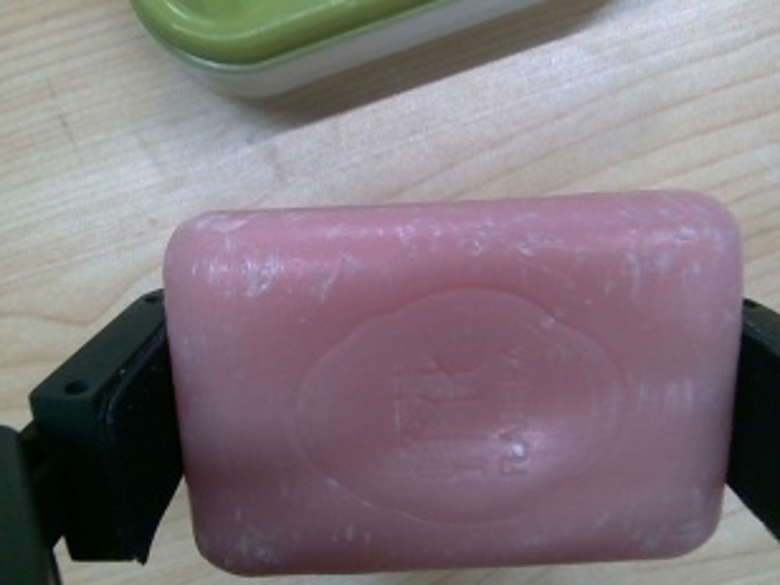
**how big is the pink soap bar seen at (454, 360) lengthwise
Use mm.**
76 mm.

**What width must the gripper clear to close on the pink soap bar seen at (454, 360), in mm?**
51 mm.

